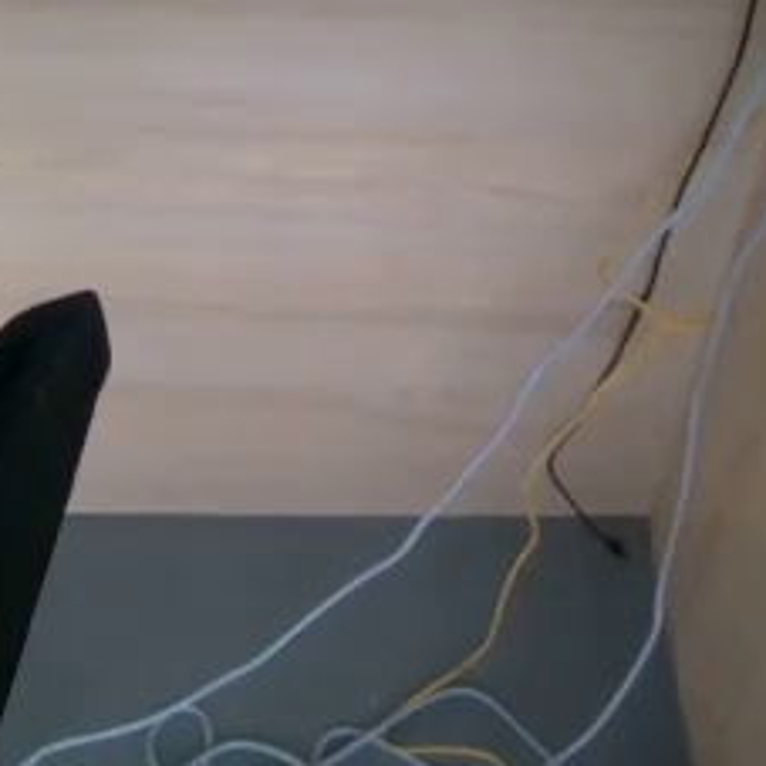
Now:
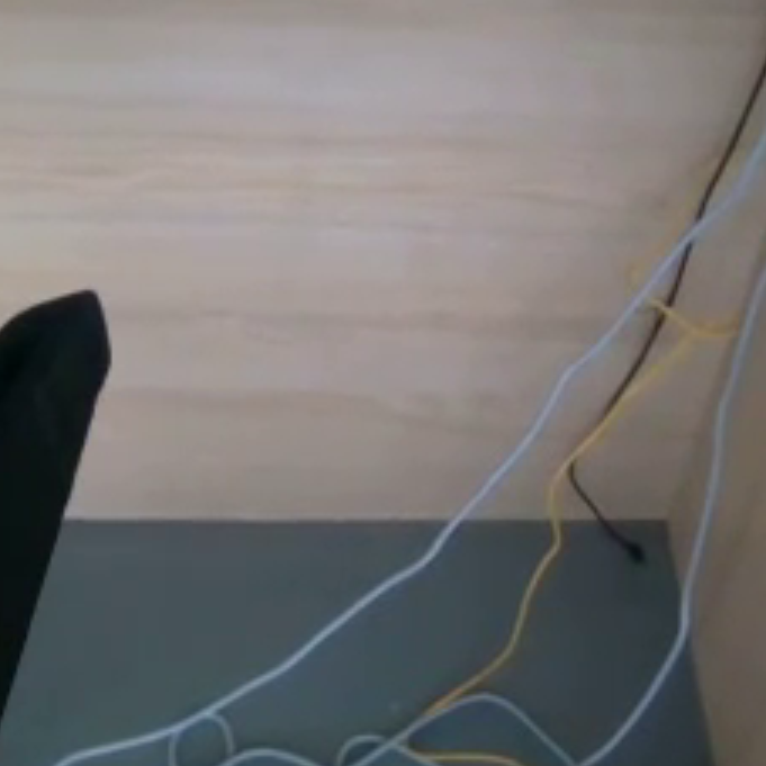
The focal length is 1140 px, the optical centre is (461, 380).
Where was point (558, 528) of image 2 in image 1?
[535, 523]
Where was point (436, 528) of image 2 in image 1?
[411, 522]
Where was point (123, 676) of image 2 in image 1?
[102, 669]
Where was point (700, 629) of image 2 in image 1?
[677, 622]
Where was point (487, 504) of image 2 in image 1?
[461, 499]
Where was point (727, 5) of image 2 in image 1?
[699, 0]
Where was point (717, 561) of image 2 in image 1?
[693, 555]
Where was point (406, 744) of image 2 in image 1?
[383, 736]
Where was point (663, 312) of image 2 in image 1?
[638, 307]
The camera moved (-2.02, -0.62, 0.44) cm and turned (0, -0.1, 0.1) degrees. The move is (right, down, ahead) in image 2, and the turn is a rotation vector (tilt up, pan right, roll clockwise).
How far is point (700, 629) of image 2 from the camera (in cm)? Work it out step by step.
Match in image 1: (677, 622)
Lens distortion: small
Without the rotation = (677, 622) rotated by (0, 0.1, -0.1) degrees = (679, 622)
Shift in x = 679 − 700 = -21 px
Pixels from centre = 679 − 461 = 218 px
Depth = (focal length × move right − pixels from centre × move ahead) ÷ shift = (1140 × (-2.02) − 218 × 0.44) ÷ (-21) = (-2302.8 − 95.92) ÷ (-21) = -2398.72 ÷ (-21) = 114.2 cm
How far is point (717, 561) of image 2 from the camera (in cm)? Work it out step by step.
Match in image 1: (693, 555)
Lens distortion: small
Without the rotation = (693, 555) rotated by (0, 0.1, -0.1) degrees = (695, 555)
Shift in x = 695 − 717 = -22 px
Pixels from centre = 695 − 461 = 234 px
Depth = (focal length × move right − pixels from centre × move ahead) ÷ shift = (1140 × (-2.02) − 234 × 0.44) ÷ (-22) = (-2302.8 − 102.96) ÷ (-22) = -2405.76 ÷ (-22) = 109.4 cm
